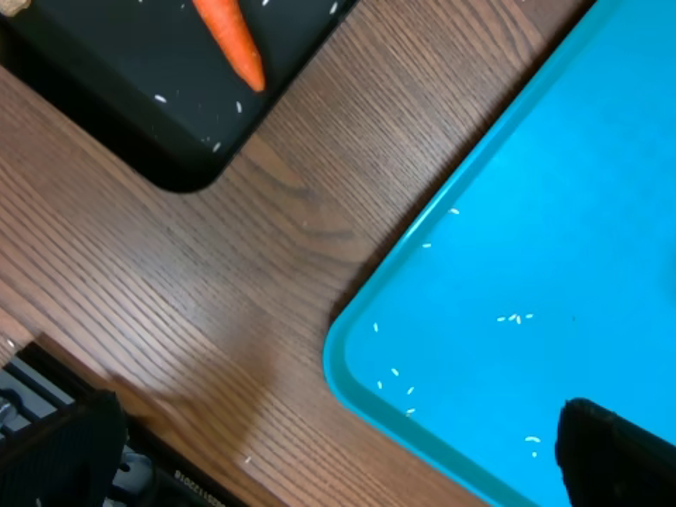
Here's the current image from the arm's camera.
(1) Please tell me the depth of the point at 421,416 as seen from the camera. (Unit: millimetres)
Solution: Depth: 324 mm.
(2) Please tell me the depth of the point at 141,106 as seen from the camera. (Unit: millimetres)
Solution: Depth: 268 mm.
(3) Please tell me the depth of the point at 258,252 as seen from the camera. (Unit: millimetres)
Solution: Depth: 295 mm.
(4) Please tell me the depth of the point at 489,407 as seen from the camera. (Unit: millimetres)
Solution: Depth: 323 mm.
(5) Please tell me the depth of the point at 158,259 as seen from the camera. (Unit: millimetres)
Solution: Depth: 295 mm.
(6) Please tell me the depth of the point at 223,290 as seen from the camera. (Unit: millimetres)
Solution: Depth: 302 mm.
